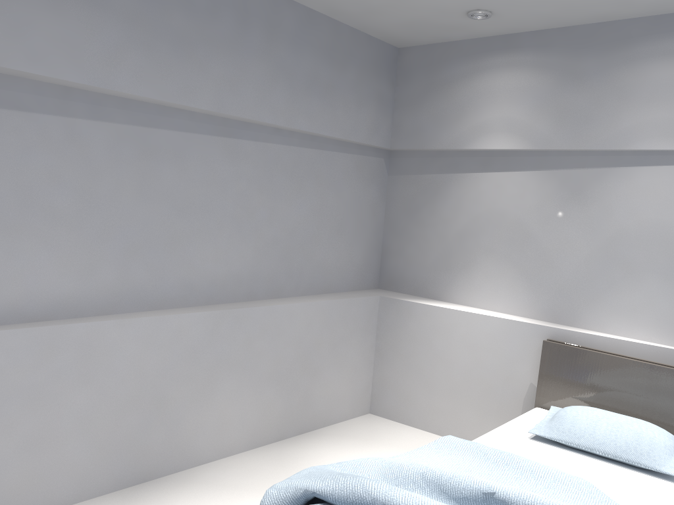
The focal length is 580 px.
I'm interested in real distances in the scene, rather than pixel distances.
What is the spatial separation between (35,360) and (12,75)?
1.26 metres

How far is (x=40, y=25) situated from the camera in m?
2.44

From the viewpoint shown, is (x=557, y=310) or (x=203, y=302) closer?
(x=203, y=302)

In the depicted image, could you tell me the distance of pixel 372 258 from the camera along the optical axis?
4.57 m

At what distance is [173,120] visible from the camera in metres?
3.13

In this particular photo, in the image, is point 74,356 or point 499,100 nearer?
point 74,356

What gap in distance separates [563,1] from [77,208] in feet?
9.09

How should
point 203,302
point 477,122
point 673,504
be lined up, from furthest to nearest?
point 477,122 > point 203,302 > point 673,504

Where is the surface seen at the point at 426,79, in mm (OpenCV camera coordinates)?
(651, -1251, 4228)

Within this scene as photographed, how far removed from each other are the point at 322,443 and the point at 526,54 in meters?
2.84

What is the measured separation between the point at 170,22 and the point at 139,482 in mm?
2383

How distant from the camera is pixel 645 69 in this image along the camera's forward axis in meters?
3.32

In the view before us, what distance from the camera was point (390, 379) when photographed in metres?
4.28

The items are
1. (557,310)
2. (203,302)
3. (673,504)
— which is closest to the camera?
(673,504)

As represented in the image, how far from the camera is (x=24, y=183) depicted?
2609 mm

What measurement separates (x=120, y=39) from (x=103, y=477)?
2140mm

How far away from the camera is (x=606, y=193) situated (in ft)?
11.6

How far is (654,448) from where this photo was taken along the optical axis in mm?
2748

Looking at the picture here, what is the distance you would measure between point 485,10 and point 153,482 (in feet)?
10.7

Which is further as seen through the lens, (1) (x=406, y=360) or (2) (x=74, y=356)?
(1) (x=406, y=360)

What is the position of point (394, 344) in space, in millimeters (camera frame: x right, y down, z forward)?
(420, 675, 4258)

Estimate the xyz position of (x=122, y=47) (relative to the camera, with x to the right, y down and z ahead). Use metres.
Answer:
(-1.00, -0.96, 2.72)

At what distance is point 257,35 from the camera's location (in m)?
3.33
